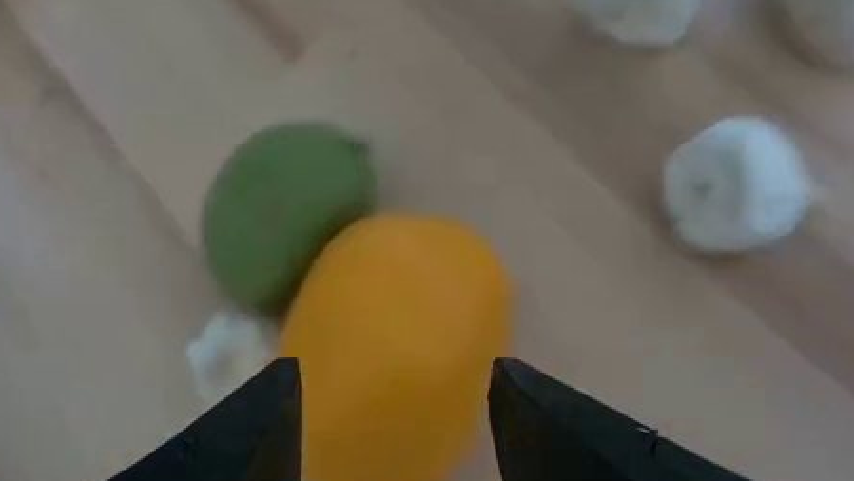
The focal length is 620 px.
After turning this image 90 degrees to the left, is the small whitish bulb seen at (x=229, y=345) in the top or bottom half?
Bottom.

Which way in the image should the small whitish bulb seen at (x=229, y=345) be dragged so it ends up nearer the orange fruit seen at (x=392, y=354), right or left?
Right.

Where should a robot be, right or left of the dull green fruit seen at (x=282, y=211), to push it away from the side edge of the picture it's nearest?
Left.

